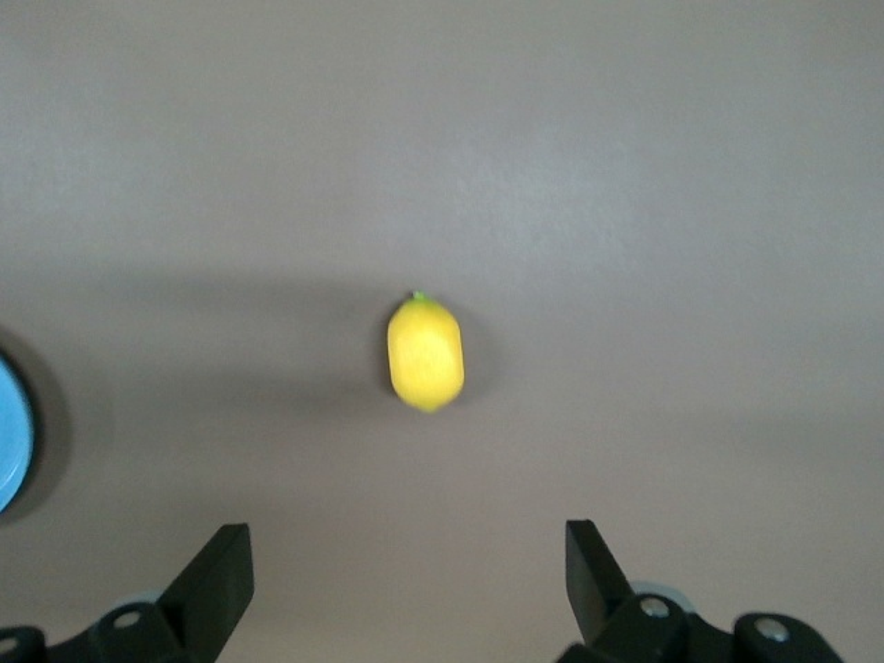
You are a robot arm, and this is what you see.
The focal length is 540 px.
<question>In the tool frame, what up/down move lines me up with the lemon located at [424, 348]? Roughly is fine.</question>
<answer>Up: 1 in</answer>
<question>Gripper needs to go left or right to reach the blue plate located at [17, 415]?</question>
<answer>Left</answer>
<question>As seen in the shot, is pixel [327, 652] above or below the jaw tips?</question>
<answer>Below</answer>
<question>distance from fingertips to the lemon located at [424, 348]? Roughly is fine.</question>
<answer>9 in</answer>
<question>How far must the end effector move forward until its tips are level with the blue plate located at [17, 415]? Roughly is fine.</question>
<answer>11 in</answer>
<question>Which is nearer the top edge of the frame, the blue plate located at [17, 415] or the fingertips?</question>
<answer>The blue plate located at [17, 415]</answer>
